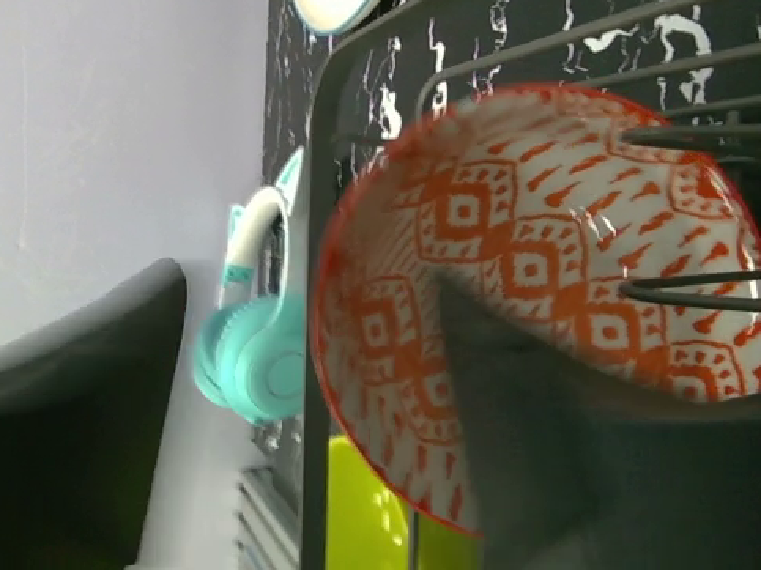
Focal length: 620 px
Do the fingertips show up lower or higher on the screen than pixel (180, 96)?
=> Lower
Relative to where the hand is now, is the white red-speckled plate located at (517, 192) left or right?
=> right
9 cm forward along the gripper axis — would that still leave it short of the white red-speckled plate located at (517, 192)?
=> No
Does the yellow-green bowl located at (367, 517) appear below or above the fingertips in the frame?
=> Below
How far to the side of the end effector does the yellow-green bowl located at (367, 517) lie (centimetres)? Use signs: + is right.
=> 2.6
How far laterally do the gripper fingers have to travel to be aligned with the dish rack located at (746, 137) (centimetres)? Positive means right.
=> 13.3
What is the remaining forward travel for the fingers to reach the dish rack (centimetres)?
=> 5.6
